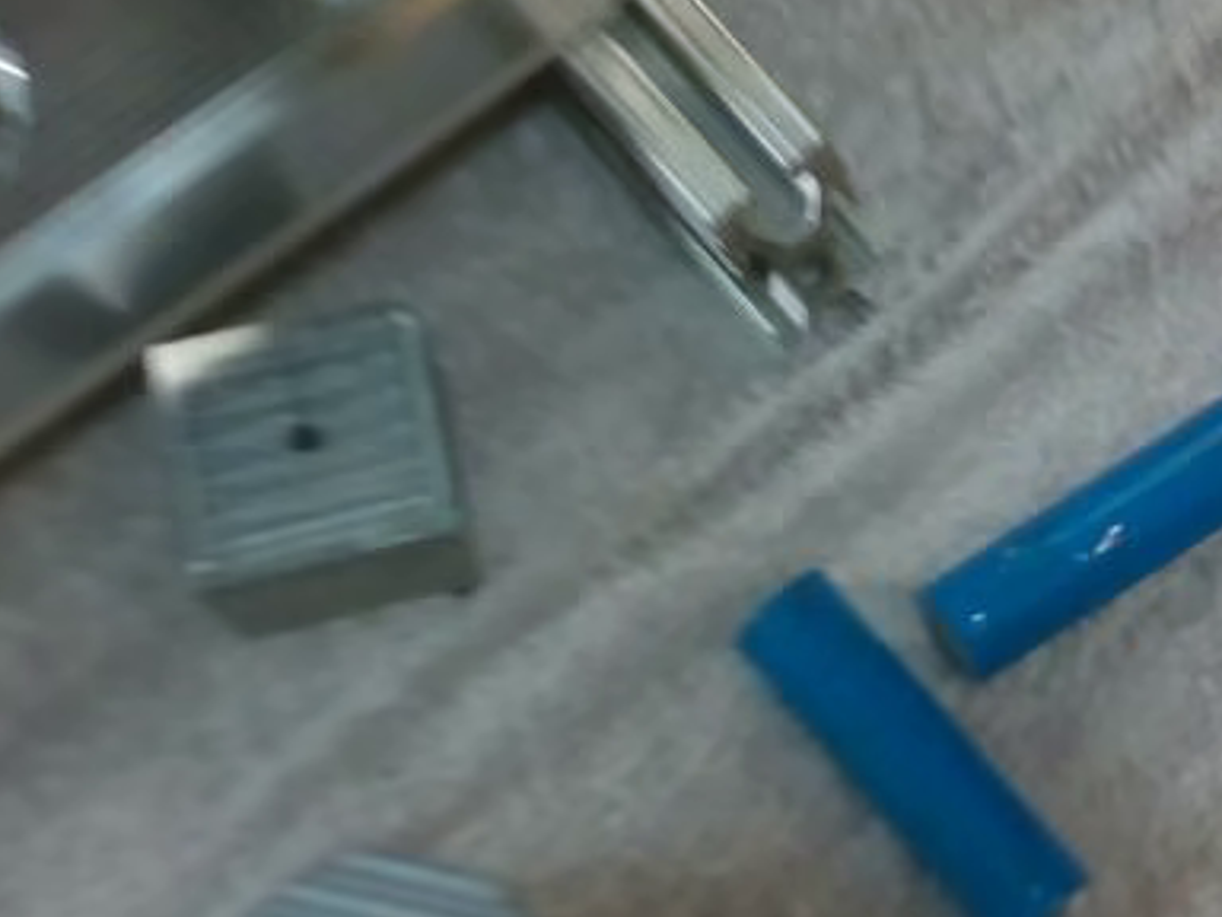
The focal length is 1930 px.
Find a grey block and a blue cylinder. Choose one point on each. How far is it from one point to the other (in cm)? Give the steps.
Grey block: at (319, 495), depth ~ 29.0 cm
Blue cylinder: at (969, 829), depth ~ 29.2 cm
Difference in the image plane ~ 11.0 cm
Depth difference = 29.2 - 29.0 = 0.2 cm
Total distance = sqrt(difference in the image plane**2 + depth difference**2) = sqrt(11.0**2 + 0.2**2) = 11.0 cm
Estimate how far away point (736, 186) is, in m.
0.31
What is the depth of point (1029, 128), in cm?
33.8
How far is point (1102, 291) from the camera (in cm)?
32.9
